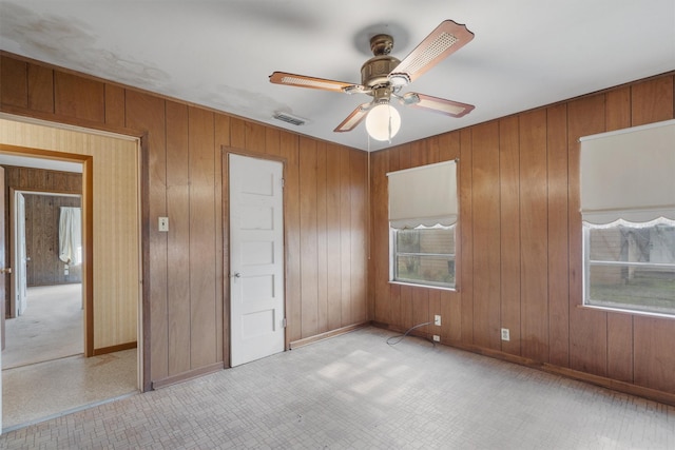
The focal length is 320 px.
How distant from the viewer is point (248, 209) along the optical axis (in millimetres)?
3393

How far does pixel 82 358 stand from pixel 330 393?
109 inches

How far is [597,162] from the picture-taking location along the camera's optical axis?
276cm

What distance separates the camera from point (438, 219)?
152 inches

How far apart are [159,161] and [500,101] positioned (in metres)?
3.10

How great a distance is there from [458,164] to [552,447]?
106 inches

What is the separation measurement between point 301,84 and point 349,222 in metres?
2.76

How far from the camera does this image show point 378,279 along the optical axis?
4594mm

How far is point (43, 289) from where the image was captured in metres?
7.61

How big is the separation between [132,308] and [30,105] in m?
2.47

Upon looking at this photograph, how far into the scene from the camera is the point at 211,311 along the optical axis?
310cm

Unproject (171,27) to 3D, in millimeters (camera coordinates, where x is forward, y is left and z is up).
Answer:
(1906, 979, 1162)

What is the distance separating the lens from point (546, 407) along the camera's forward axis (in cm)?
242

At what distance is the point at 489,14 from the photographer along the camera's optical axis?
5.85ft

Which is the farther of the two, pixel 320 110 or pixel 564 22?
pixel 320 110

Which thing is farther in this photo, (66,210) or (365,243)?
(66,210)

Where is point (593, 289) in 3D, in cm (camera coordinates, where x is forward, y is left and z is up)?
(285, -226, -57)

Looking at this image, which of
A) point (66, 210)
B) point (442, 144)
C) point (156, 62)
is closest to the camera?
point (156, 62)

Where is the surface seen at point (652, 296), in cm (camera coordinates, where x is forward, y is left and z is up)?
(259, -252, -57)

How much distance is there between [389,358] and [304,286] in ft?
4.15

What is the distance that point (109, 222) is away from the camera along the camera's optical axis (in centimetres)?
380

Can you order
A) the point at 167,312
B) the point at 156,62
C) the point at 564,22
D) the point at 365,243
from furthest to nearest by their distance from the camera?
the point at 365,243 > the point at 167,312 > the point at 156,62 > the point at 564,22

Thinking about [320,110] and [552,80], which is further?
[320,110]
